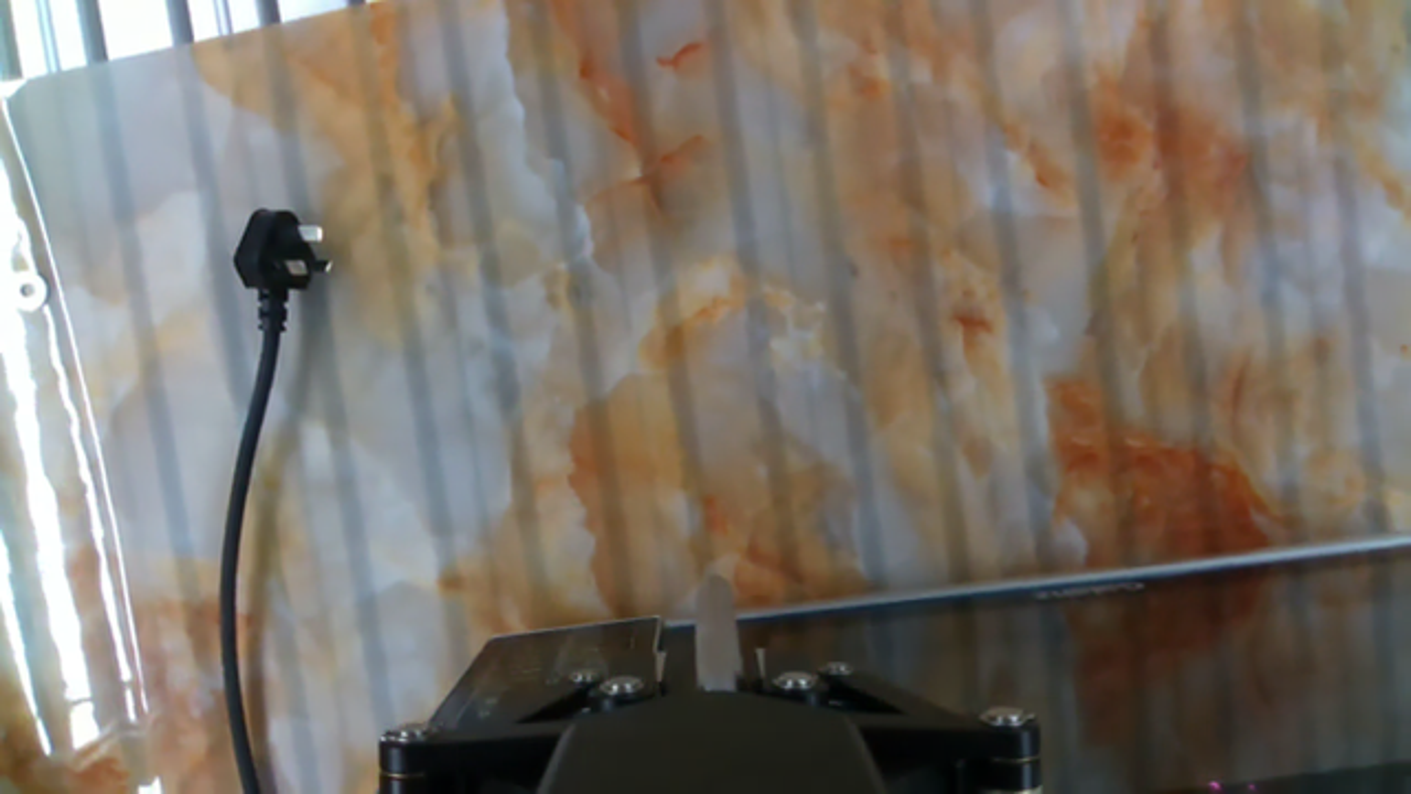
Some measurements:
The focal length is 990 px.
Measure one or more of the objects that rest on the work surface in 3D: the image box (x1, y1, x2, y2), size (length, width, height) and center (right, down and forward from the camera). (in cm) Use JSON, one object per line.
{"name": "black power plug", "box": [234, 210, 328, 291], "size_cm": [3.5, 3.4, 3.1], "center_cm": [-18.7, -6.4, 44.9]}

